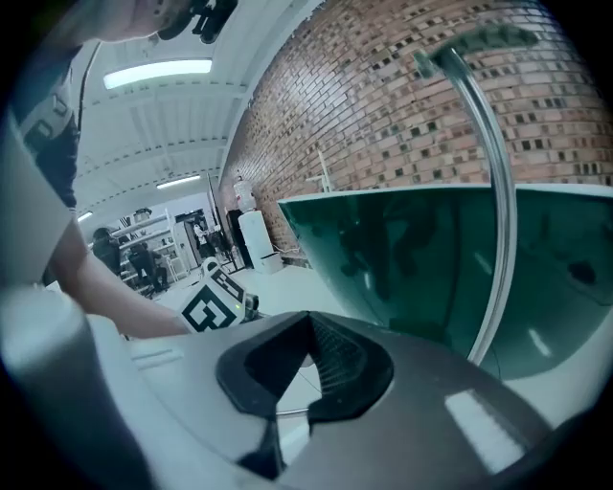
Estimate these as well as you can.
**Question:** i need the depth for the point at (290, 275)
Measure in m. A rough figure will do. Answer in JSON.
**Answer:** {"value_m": 1.6}

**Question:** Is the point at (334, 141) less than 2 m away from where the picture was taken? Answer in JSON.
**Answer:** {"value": true}

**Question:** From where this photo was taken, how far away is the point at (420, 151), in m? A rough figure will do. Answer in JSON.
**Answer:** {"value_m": 0.5}

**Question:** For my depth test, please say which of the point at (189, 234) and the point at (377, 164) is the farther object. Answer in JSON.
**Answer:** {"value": "point at (189, 234)"}

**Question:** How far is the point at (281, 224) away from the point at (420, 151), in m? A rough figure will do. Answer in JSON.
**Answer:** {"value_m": 1.6}

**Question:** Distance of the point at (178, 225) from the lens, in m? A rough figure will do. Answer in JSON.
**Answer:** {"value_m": 4.1}

